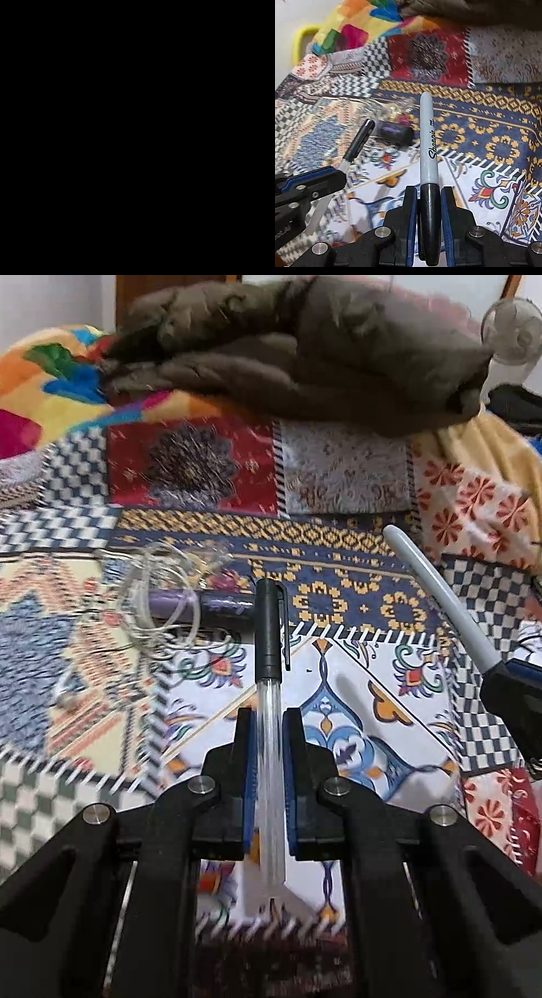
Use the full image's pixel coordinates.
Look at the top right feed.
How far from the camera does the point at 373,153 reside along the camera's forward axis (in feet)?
0.96

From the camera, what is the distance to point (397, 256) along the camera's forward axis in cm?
6.5

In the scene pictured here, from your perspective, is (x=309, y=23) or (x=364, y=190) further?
(x=309, y=23)

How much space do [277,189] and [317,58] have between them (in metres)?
0.74

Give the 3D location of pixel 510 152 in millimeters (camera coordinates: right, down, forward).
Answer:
(119, 22, 216)

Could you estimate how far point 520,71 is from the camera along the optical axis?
29.4 centimetres

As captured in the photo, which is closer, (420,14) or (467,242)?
(467,242)

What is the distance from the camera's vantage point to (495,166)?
0.21 meters

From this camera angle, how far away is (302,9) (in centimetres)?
109.6

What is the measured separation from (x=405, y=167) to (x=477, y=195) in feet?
0.32

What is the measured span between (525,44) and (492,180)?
0.24 meters

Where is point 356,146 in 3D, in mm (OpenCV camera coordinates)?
(-50, 12, 191)

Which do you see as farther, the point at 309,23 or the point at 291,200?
the point at 309,23

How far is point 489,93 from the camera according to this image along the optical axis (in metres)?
0.28

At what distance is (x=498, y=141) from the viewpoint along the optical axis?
0.755ft

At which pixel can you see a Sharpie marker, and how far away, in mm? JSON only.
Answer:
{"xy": [428, 162], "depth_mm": 127}

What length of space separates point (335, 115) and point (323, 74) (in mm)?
377

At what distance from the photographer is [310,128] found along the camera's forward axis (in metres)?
0.40
